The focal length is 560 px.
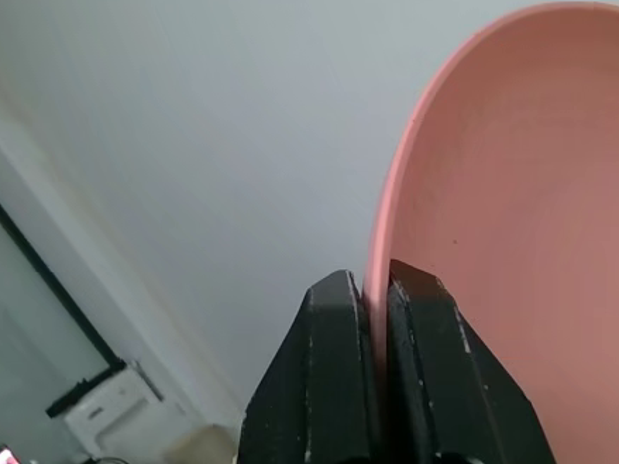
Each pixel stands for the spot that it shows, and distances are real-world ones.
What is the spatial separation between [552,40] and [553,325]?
0.071 meters

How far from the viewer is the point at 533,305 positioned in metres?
0.128

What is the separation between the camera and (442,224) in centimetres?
11.7

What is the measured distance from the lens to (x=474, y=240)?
124mm

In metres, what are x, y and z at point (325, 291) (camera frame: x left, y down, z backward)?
(-0.002, 0.008, -0.079)

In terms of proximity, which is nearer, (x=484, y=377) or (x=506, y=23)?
(x=484, y=377)

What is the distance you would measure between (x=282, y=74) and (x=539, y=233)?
0.748m

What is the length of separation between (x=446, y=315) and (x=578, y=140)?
0.103 m

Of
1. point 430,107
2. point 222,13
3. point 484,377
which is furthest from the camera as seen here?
point 222,13

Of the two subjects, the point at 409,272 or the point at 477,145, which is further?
the point at 477,145

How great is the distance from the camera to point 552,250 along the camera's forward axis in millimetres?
137

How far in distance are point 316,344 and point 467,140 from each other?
0.073 meters

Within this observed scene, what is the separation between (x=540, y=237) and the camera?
0.450ft

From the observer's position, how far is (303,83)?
828 mm

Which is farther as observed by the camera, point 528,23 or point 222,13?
point 222,13

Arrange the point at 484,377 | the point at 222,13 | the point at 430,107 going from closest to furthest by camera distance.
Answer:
1. the point at 484,377
2. the point at 430,107
3. the point at 222,13

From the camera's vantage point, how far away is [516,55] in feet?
0.434

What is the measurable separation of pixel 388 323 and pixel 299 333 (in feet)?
0.047

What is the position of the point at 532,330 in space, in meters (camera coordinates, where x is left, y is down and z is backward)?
(-0.050, 0.022, -0.125)

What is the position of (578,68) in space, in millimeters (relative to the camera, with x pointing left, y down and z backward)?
(-72, -44, -149)

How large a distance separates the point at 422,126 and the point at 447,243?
2.6cm

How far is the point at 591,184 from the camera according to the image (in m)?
0.152

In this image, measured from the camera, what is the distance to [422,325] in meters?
0.072
